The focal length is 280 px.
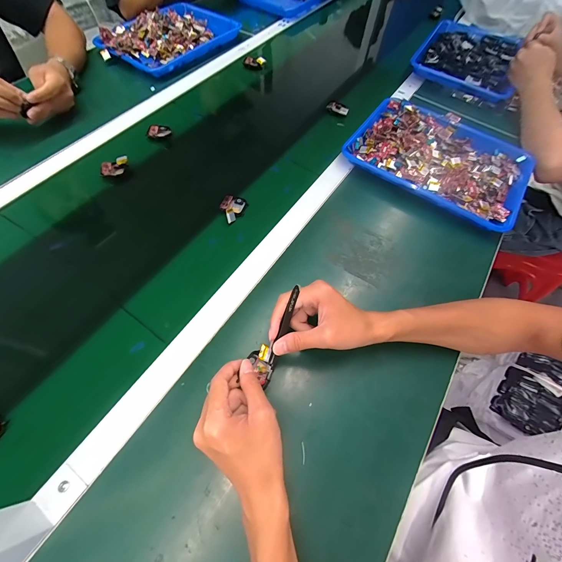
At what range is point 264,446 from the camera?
0.265m

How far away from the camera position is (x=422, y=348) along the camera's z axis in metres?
0.382

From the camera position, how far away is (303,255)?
1.462 ft

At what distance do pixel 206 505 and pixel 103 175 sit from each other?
1.785 feet

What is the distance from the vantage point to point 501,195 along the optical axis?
0.522 meters

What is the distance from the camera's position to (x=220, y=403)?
0.275m

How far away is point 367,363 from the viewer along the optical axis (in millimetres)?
385

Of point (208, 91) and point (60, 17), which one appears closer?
point (60, 17)

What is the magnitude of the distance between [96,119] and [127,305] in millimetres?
478

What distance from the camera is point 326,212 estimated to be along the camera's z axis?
19.34 inches

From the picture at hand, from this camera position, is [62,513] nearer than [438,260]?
Yes

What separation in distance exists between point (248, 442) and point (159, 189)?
1.652ft

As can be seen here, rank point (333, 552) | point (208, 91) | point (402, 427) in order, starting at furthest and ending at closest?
point (208, 91), point (402, 427), point (333, 552)

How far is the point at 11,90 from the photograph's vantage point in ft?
1.604

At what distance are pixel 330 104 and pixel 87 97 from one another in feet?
1.880

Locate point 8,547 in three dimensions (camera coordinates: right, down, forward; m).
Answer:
(-0.231, 0.227, 0.234)

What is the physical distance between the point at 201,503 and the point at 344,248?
38.8cm

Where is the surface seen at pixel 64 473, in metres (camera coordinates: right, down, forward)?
(-0.239, 0.212, 0.304)

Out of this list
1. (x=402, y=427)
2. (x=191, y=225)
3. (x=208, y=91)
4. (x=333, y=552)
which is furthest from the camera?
(x=208, y=91)

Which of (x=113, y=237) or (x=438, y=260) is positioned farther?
(x=113, y=237)

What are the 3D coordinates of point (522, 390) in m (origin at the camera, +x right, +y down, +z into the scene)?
(0.590, 0.269, 0.675)

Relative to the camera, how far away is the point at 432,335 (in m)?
0.354

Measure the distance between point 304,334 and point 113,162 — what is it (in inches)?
18.93
